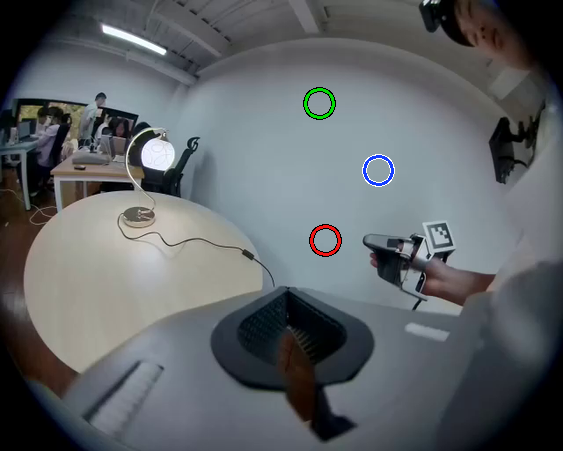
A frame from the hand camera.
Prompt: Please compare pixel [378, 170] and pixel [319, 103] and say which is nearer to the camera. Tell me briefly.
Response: Pixel [378, 170] is closer to the camera.

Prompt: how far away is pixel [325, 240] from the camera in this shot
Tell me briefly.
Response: Depth: 88.0 cm.

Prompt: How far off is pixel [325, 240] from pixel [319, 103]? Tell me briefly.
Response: Looks like 105.3 cm.

